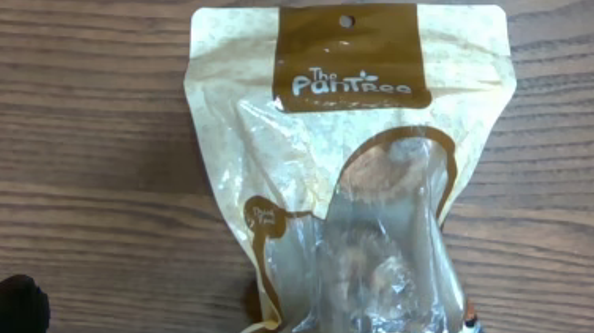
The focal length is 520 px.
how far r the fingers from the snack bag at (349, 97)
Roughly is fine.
141 mm.
